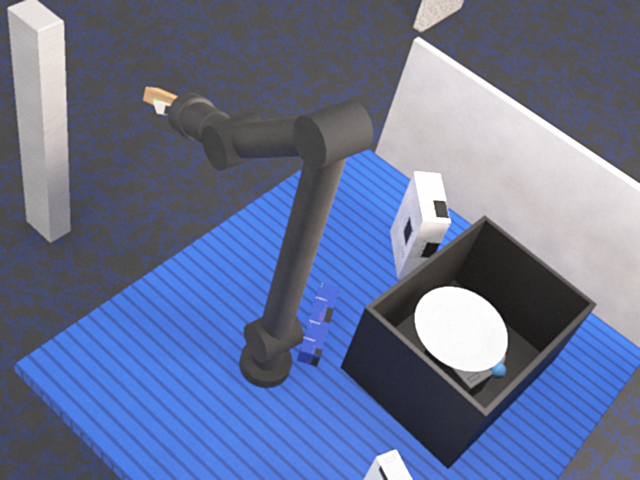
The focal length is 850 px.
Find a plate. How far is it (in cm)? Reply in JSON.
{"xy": [461, 329], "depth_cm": 170.9}
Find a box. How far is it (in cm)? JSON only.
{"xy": [419, 222], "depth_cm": 183.9}
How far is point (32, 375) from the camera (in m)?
1.63
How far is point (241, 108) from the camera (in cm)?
344.4
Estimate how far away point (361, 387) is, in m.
1.76
